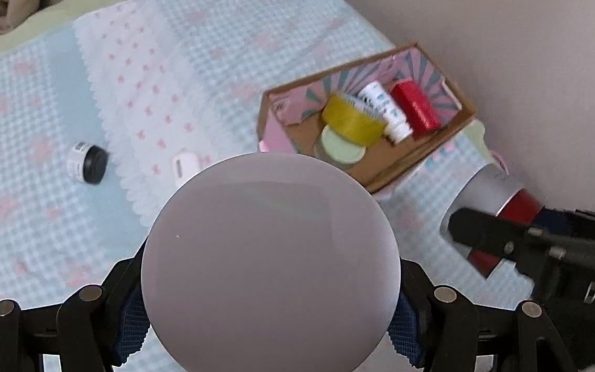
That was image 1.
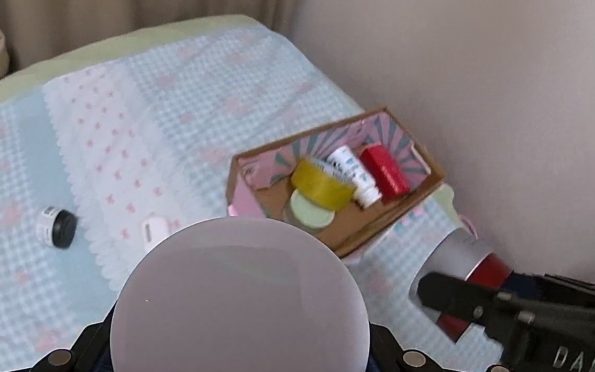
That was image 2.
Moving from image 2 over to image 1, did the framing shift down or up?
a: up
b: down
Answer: b: down
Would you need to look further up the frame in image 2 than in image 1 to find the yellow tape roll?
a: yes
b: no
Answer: b: no
